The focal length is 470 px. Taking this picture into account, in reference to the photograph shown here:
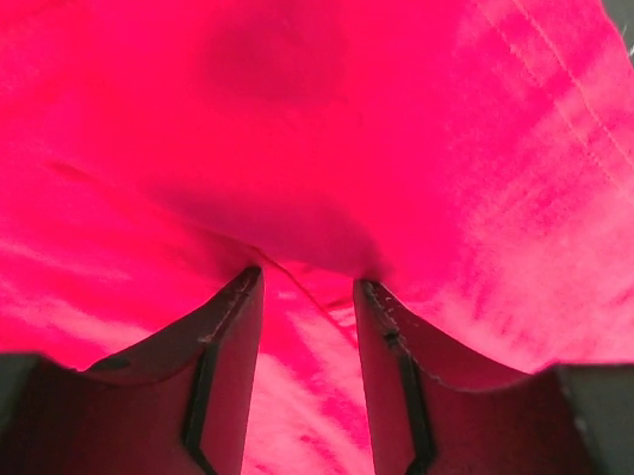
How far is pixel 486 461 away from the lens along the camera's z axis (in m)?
0.048

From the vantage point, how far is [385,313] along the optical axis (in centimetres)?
10.7

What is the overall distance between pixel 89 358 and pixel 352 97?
0.116m

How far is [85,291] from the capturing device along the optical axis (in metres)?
0.135

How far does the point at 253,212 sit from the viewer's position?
0.136m

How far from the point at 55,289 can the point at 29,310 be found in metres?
0.011

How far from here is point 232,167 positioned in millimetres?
128

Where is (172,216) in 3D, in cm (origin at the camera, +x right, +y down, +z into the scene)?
(-4.1, -0.6, 13.2)

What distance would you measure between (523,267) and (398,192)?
6.6 cm

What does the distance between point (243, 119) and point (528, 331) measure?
5.74 inches

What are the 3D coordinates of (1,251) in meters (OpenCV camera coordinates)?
(-0.085, 0.004, 0.124)

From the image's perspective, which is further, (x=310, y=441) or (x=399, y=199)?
(x=310, y=441)

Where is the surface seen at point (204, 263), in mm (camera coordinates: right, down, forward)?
(-34, 8, 140)

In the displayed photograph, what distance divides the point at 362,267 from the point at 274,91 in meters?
0.063

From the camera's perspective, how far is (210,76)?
0.384ft

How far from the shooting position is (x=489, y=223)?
0.528 feet

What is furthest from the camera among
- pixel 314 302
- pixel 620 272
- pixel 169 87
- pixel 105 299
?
pixel 620 272

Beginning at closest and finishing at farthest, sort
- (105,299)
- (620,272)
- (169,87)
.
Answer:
(169,87) < (105,299) < (620,272)

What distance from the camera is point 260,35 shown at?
114 mm

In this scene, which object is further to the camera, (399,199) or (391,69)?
(399,199)

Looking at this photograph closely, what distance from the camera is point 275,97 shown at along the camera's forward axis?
0.124 metres

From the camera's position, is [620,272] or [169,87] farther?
[620,272]

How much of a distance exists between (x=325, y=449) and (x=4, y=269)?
14.0cm
